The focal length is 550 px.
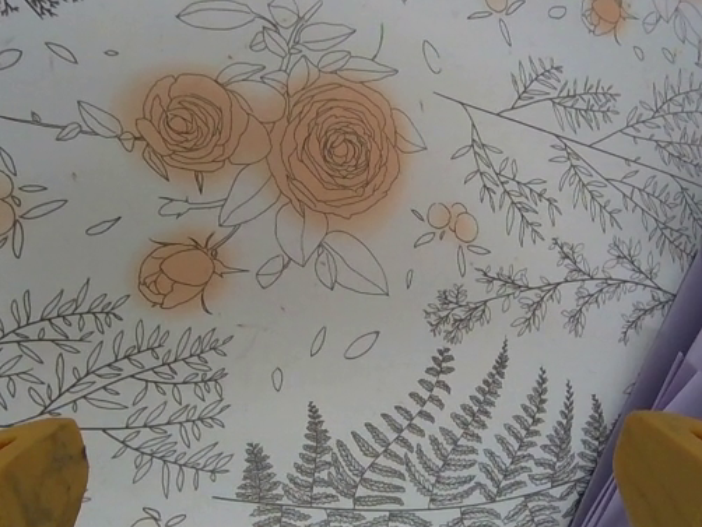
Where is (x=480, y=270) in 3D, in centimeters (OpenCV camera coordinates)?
(4.1, 0.2, 17.8)

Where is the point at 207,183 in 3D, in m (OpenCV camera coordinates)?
(-0.038, -0.021, 0.145)

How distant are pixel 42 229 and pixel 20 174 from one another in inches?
0.56

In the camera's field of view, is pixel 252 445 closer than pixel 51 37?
No

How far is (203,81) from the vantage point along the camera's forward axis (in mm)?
144

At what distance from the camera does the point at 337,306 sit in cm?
15.9

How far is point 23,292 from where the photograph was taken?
12.9 cm

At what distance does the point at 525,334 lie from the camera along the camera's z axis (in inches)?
7.29

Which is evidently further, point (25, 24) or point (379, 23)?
point (379, 23)

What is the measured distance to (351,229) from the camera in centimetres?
16.1

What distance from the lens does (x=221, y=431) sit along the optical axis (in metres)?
0.15

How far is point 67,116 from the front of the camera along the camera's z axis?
131 mm

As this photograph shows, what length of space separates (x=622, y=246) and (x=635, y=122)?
0.154 feet

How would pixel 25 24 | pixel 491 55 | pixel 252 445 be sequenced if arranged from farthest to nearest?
pixel 491 55 > pixel 252 445 > pixel 25 24

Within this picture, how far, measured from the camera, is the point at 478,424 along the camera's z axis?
179 mm

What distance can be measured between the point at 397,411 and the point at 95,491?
0.275 feet

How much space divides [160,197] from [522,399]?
13.1 centimetres

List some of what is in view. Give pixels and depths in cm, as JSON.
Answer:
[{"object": "tablecloth", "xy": [316, 365], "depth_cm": 15.7}]
